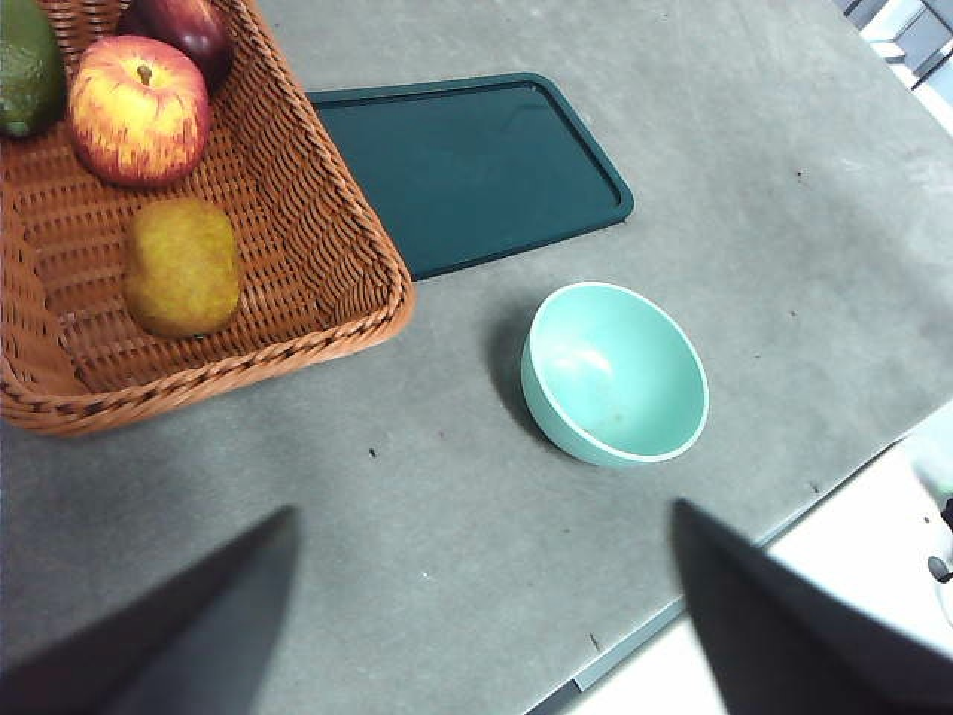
Along the viewing direction, how far away is the brownish kiwi? Answer in a sentence.
The camera is separated from the brownish kiwi by 322 mm.
Roughly how long would you say the brownish kiwi is? Answer in a sentence.
Measured along its longest side, the brownish kiwi is about 69 mm.
